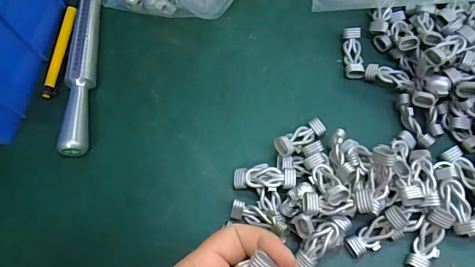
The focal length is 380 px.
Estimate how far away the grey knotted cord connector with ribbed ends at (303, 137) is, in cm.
29.1
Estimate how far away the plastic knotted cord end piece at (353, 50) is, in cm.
32.0
